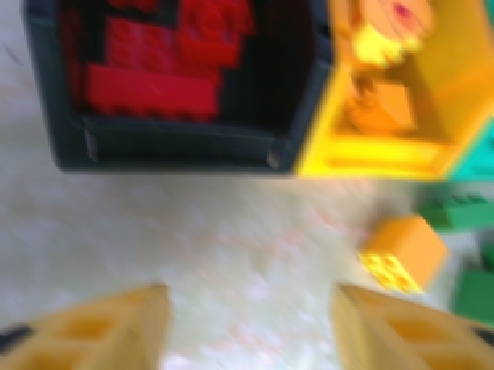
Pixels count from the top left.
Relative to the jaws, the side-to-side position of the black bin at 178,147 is 3.6 cm left.
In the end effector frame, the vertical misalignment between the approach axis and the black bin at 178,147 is 1.6 cm up.
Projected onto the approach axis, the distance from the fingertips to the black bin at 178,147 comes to 6.9 cm.
